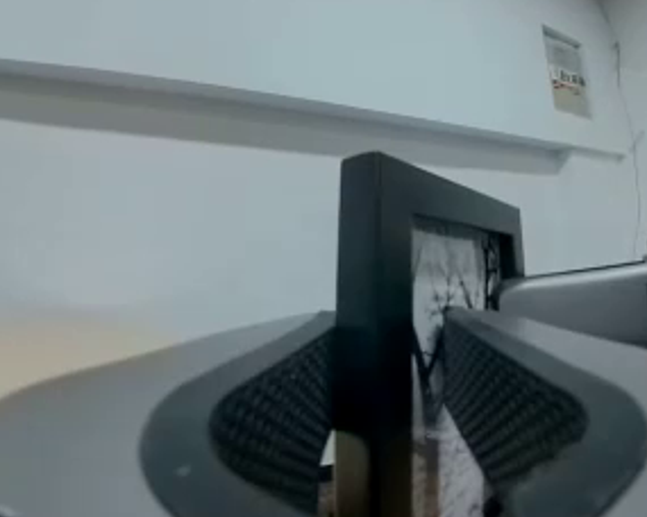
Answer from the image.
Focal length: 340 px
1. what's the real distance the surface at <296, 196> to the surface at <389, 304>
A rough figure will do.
Approx. 112 centimeters.
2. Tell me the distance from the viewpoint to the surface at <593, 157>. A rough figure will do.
Approx. 157 centimeters.
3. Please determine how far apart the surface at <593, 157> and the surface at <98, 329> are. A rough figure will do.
Approx. 241 centimeters.
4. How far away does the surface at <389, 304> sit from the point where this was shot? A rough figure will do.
Approx. 11 centimeters.
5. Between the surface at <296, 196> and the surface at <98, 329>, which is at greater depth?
The surface at <296, 196>.
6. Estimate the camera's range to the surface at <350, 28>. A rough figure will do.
Approx. 102 centimeters.
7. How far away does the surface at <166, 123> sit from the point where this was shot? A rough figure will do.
Approx. 105 centimeters.
